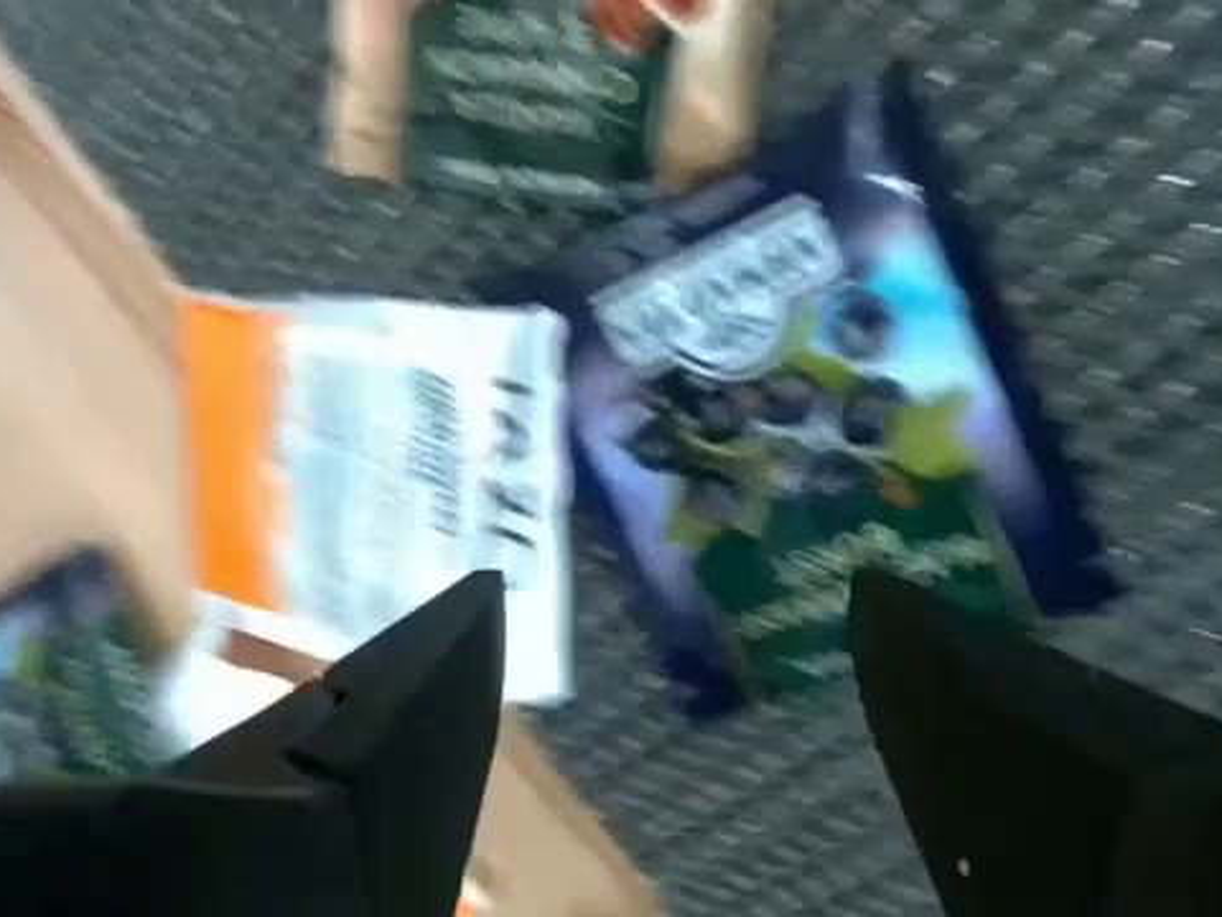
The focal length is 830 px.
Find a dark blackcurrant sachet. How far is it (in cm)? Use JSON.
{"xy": [810, 431], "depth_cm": 12.0}
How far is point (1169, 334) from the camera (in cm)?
10.4
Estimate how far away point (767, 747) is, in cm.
13.2
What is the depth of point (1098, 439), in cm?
10.9
